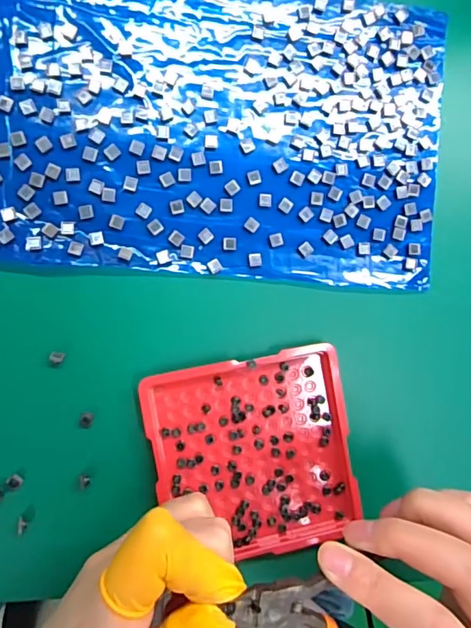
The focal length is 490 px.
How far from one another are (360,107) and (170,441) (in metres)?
0.199

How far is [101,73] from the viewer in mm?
238

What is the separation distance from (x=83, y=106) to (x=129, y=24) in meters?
0.046

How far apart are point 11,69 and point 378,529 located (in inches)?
10.24

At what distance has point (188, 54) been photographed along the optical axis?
245mm

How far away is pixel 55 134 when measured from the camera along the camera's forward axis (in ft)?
0.772

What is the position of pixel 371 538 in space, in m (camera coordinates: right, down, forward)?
(0.053, 0.088, 0.193)

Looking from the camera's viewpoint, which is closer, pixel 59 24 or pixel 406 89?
pixel 59 24

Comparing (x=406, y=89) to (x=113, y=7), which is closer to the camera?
(x=113, y=7)

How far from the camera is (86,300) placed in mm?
238

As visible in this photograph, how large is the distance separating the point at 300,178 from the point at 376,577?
183 millimetres

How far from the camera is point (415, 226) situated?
26.5cm

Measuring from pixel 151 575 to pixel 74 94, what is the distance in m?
0.211

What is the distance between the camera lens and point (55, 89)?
235 millimetres

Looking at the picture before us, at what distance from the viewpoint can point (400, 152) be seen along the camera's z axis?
26.3 cm

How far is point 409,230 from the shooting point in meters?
0.265

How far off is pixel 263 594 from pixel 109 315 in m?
0.139

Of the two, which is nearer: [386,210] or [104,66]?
[104,66]

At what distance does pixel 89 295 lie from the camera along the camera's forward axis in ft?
0.781

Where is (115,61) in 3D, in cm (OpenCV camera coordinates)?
(-5.8, -12.3, 23.9)

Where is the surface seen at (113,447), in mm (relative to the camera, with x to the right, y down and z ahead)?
(-60, 66, 243)
